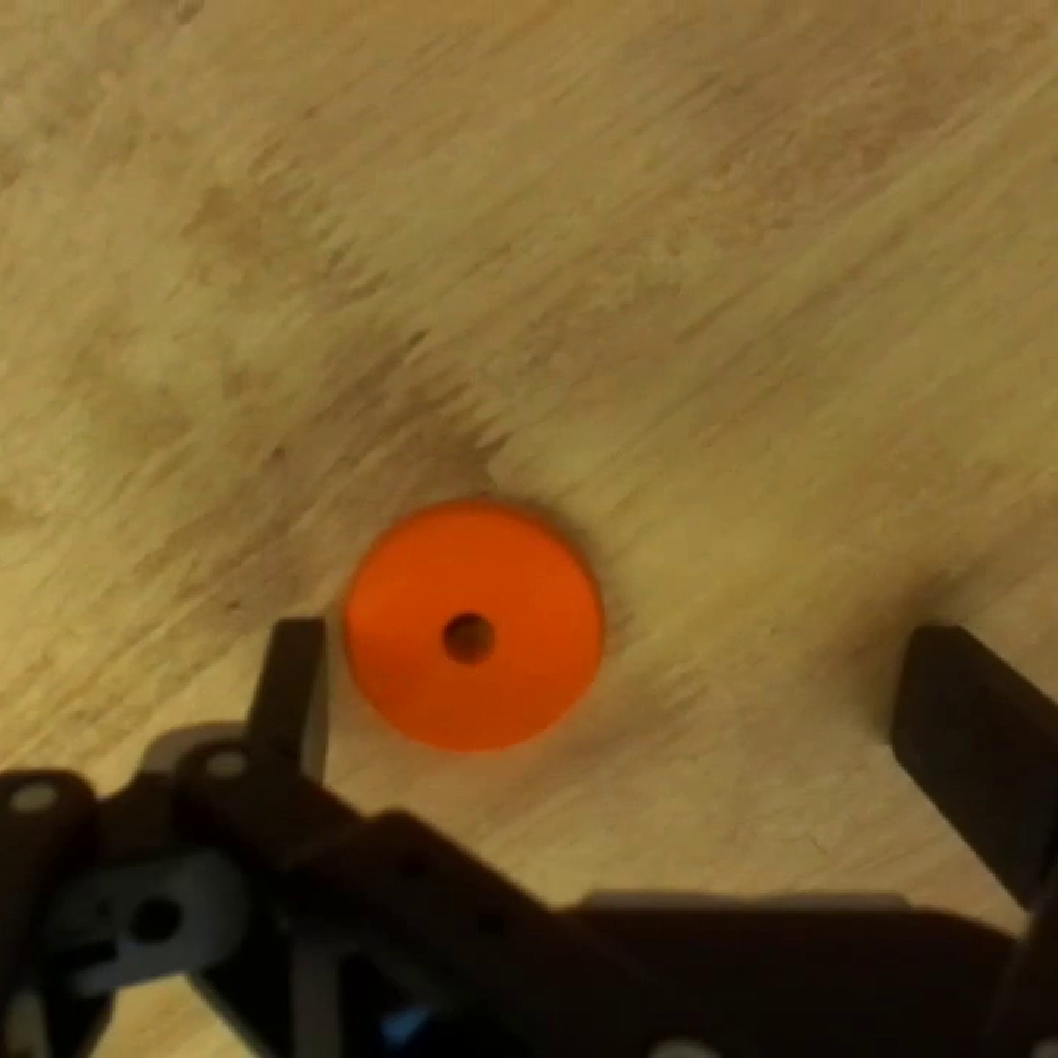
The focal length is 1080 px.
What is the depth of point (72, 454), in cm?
16.0
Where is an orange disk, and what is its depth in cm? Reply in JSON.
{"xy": [473, 604], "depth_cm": 15.4}
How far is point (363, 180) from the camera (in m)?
0.150
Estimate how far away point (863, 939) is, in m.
0.091
